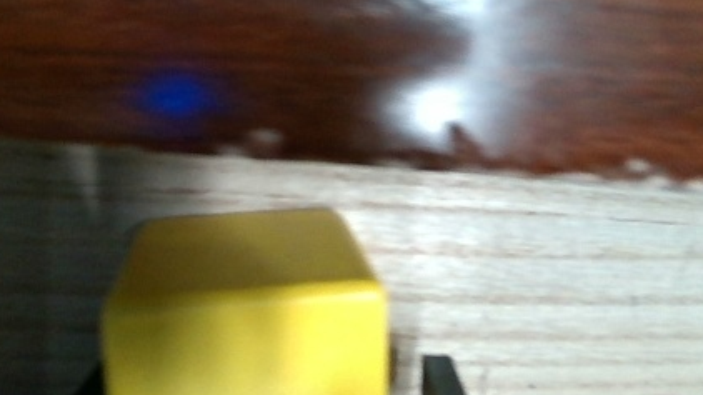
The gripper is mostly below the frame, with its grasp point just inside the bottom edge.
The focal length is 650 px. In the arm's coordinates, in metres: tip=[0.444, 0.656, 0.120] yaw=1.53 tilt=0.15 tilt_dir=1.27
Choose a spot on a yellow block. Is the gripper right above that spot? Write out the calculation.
Yellow block: at (244, 322)
Going straight down, the gripper lands at: (284, 384)
Offset right in the image ≈ -0.011 m
Offset up in the image ≈ 0.040 m
Image right, in the arm's axes = (cos(yaw), sin(yaw)) = (cos(1.53), sin(1.53)) = (0.041, 0.999)
Image up, in the arm's axes = (-sin(yaw), cos(yaw)) = (-0.999, 0.041)
Move = offset right · image right + offset up · image up = -0.011 · (0.041, 0.999) + 0.040 · (-0.999, 0.041) = (-0.040, -0.009) m
New position = tip + move = (0.444, 0.656) + (-0.040, -0.009) = (0.404, 0.647) m
Length of the move = √((-0.040)² + (-0.009)²) = 0.041 m
Lined up (within 0.02 m)? 0.041 ≥ 0.02, so no
